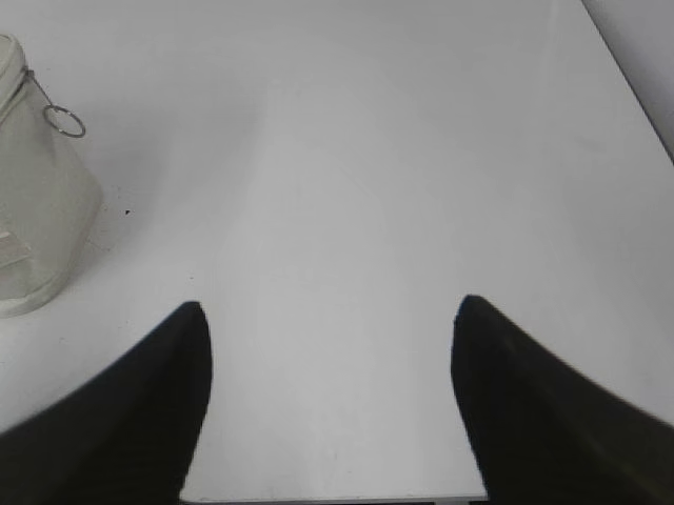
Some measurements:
> Estimate the distance between the camera and the spot at (195, 432). Round it. Write numbers in words.
eleven centimetres
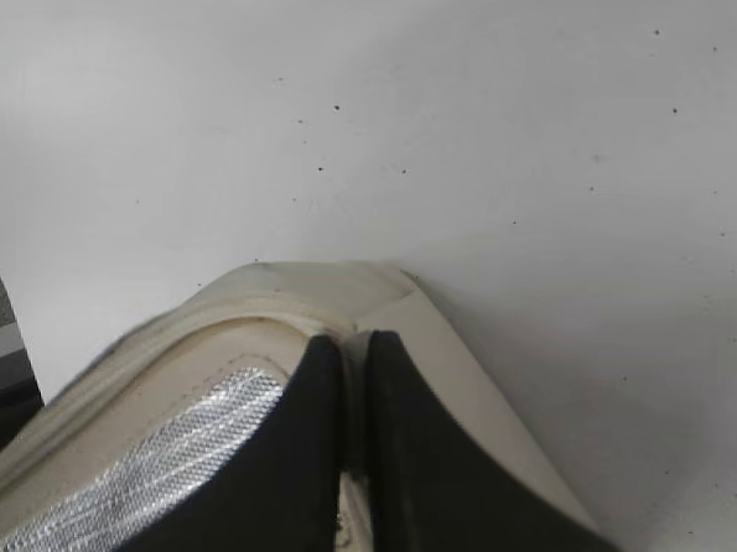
> Estimate the distance between the camera and the spot at (679, 404). Round it. Write numbers in words.
twenty-two centimetres
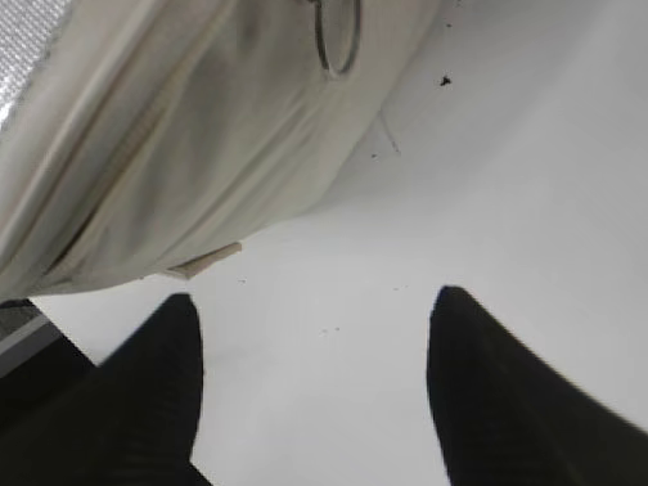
> Estimate the distance between the camera and the spot at (418, 337). Round it. Write numbers in words.
twenty-three centimetres
